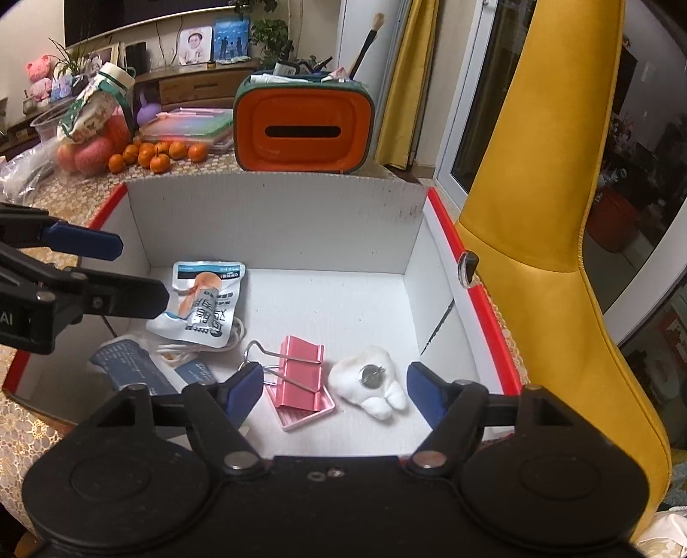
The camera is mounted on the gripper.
Q1. What's the distance to the silver snack packet from the camera position? If something is missing from the image, reply "none".
A1. approximately 246 mm

Q2. In this picture, how far from the camera is the surface at (542, 242)?
A2. approximately 331 mm

Q3. Locate the pink binder clip with one point. If something is missing from the image, reply "none".
A3. (300, 386)

Q4. Where in the image can you see the yellow chair? If something is missing from the image, reply "none".
A4. (554, 206)

